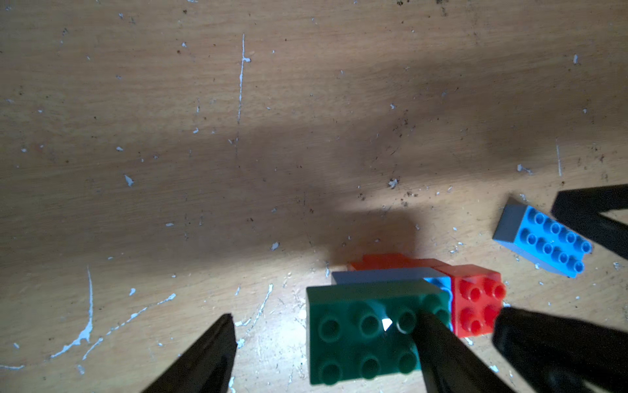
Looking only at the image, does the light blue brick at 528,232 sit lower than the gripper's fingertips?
no
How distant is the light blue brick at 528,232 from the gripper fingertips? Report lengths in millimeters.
about 165 mm
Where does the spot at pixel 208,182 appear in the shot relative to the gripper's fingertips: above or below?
above
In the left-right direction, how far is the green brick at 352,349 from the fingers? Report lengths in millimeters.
11 mm right
